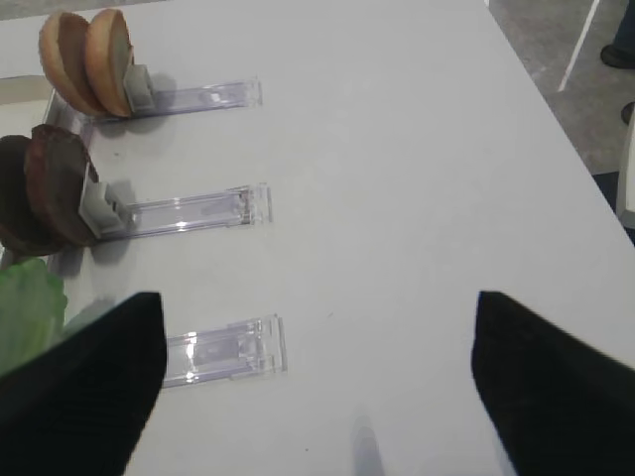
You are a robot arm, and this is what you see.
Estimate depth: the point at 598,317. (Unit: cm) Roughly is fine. 33
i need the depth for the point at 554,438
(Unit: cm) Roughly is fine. 9
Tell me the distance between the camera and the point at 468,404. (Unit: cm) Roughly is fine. 30
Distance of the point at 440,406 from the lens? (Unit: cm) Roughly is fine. 30
